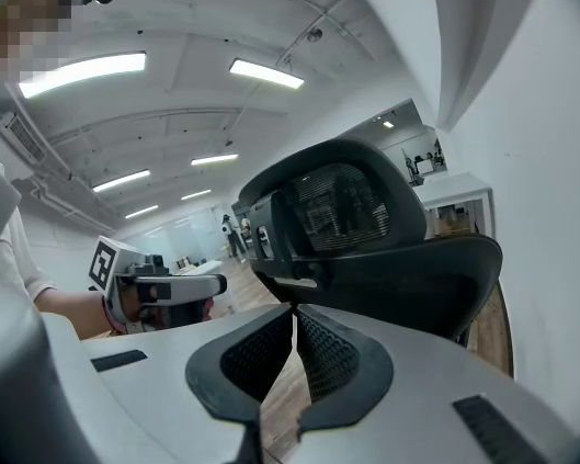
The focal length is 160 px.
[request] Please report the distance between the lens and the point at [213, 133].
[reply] Roughly 144.6 inches.
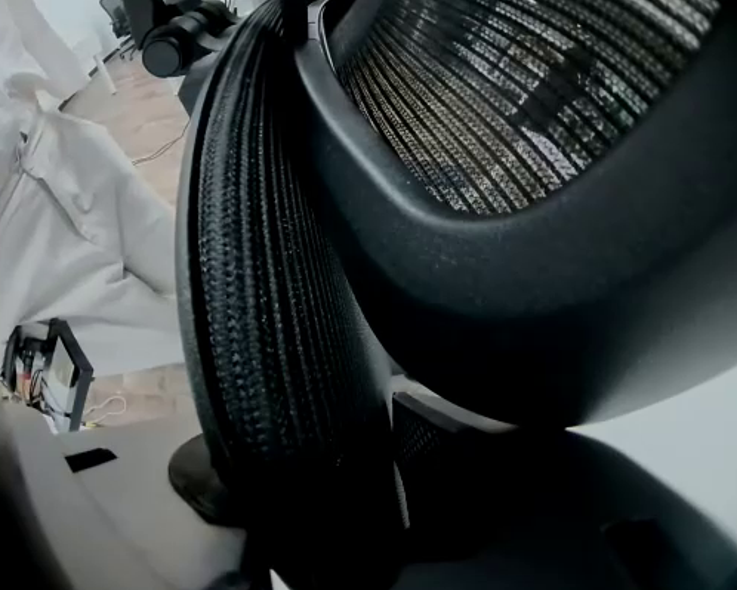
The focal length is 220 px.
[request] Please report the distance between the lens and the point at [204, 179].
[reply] Roughly 2.6 inches.
